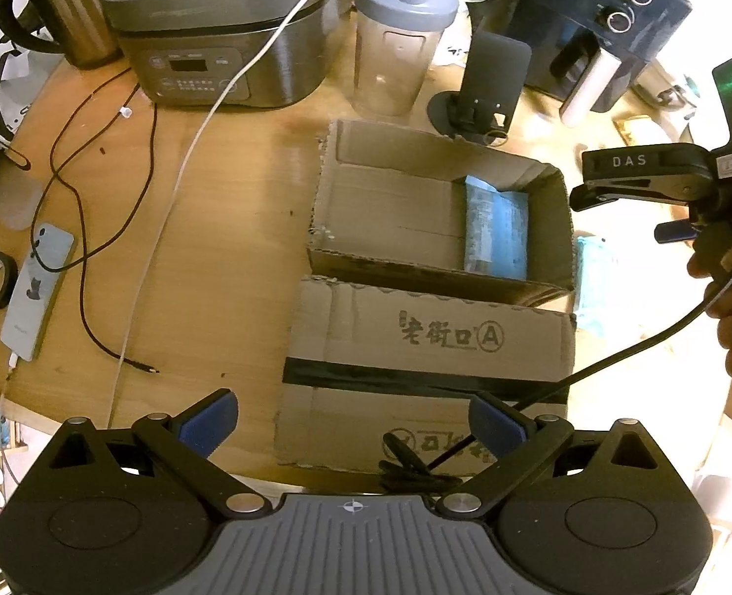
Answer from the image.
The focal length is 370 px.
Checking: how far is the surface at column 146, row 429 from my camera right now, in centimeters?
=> 7.9 cm.
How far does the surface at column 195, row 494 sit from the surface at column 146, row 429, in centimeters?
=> 3.0 cm.
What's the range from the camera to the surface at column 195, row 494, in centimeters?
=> 6.0 cm.
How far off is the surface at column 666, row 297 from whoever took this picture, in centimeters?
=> 39.9 cm.
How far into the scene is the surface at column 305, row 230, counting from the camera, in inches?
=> 13.9 in.
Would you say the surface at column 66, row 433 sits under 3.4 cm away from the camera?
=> No.
